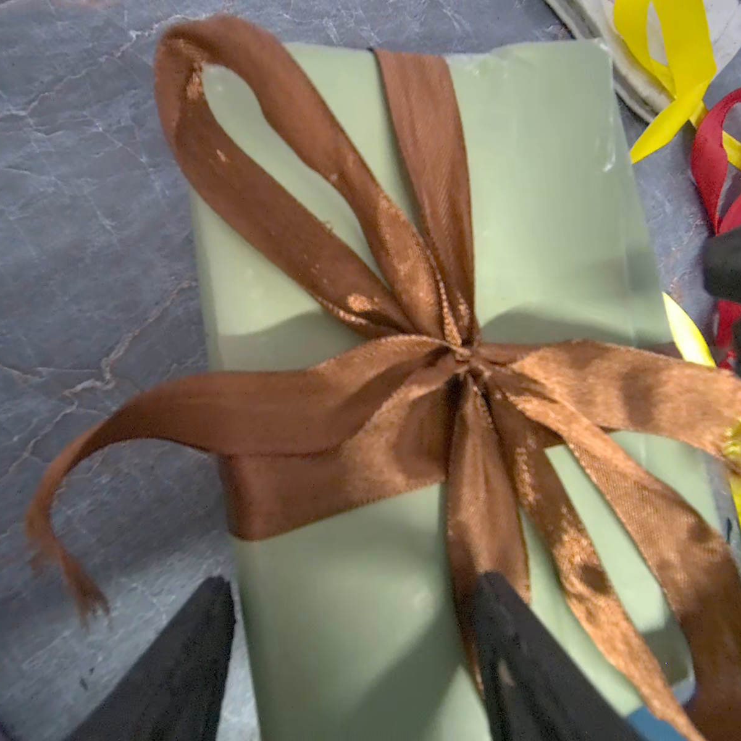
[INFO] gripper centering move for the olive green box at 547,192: Right: 0.059 meters and up: 0.075 meters.
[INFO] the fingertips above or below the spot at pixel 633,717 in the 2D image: Above.
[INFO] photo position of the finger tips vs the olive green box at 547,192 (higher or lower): Lower.
